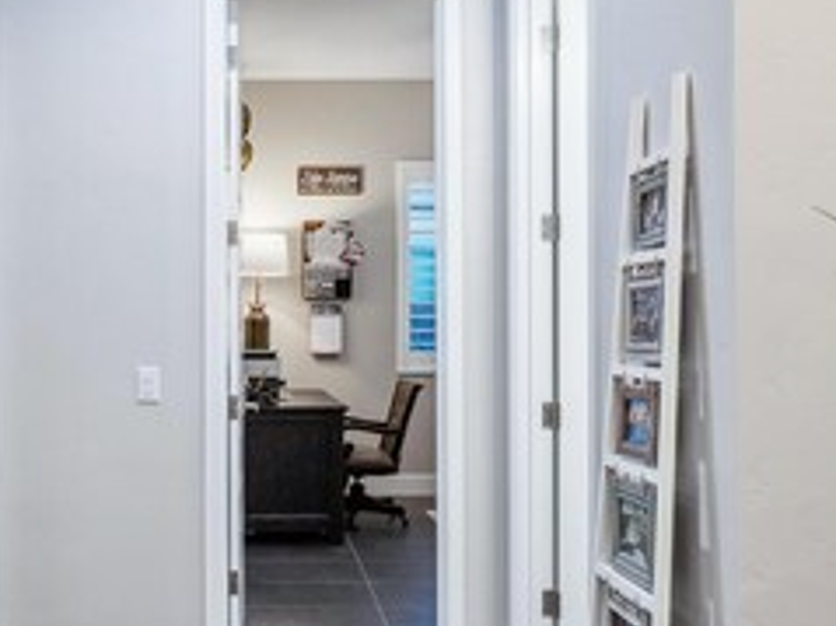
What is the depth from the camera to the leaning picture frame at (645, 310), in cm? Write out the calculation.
Edges: (645, 262), (639, 357)
Real size parallel to the image plane ≈ 20.1 cm
Apparent size = √((645 - 639)² + (357 - 262)²) = 95 px
Focal length ≈ 1120 px
Depth = focal length × real size / apparent size = 1120 × 20.1 / 95 = 237.0 cm
